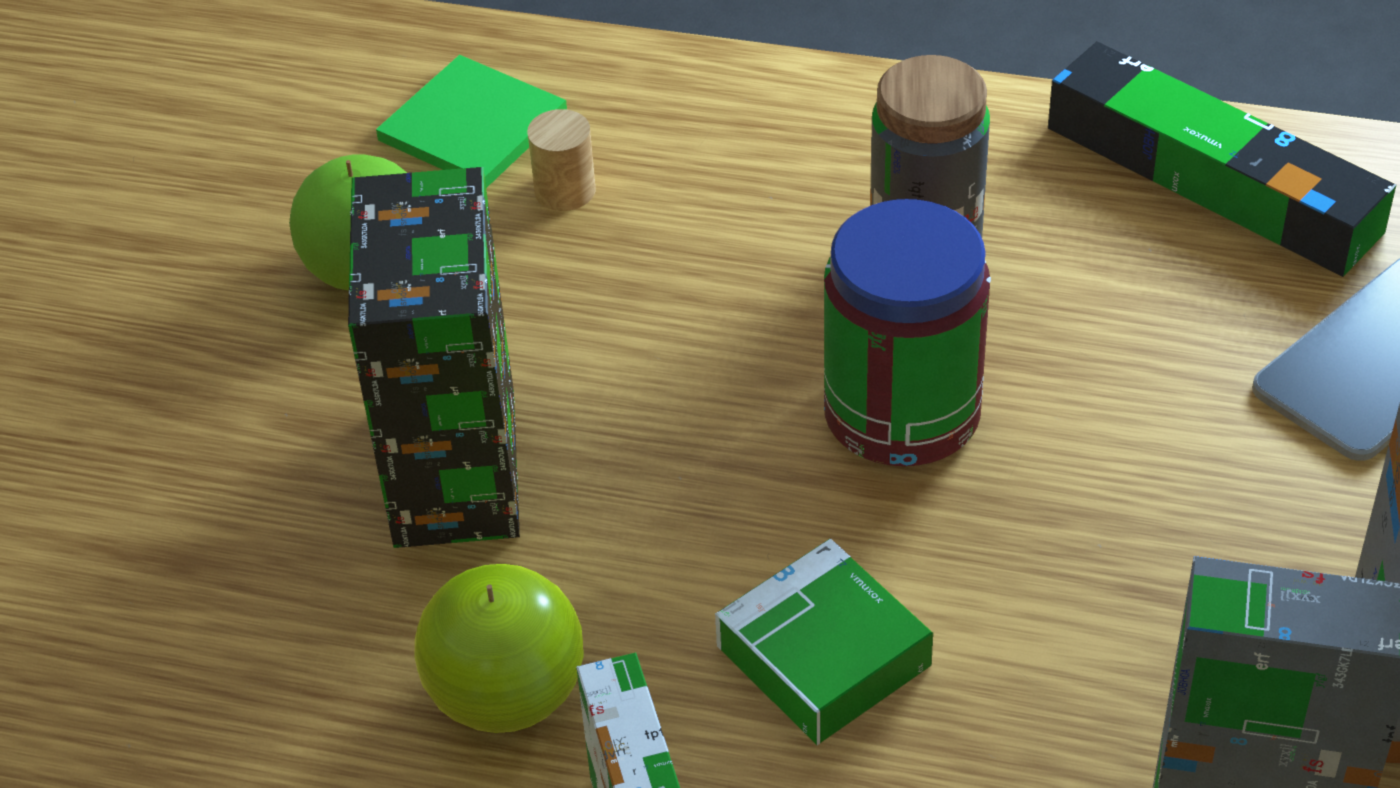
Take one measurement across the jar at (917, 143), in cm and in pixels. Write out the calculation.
Physical size: about 6.1 cm
Edge pixels: (871, 140), (987, 148)
Apparent size = sqrt((987 - 871)^2 + (148 - 140)^2) = 116 px
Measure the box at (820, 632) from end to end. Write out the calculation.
Physical size: about 8.0 cm
Edge pixels: (778, 572), (871, 706)
Apparent size = sqrt((871 - 778)^2 + (706 - 572)^2) = 163 px
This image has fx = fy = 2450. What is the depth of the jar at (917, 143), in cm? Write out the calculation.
Distance = focal length * physical size / apparent size = 2450 * 6.1 / 116 = 128.8 cm
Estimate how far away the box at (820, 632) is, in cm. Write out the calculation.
Distance = focal length * physical size / apparent size = 2450 * 8.0 / 163 = 120.2 cm
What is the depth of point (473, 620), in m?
1.120
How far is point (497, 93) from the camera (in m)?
1.466
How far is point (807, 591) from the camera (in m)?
1.179
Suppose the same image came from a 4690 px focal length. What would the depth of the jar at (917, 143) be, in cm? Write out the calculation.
Distance = focal length * physical size / apparent size = 4690 * 6.1 / 116 = 246.6 cm
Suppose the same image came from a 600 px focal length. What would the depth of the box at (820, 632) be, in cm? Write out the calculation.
Distance = focal length * physical size / apparent size = 600 * 8.0 / 163 = 29.4 cm
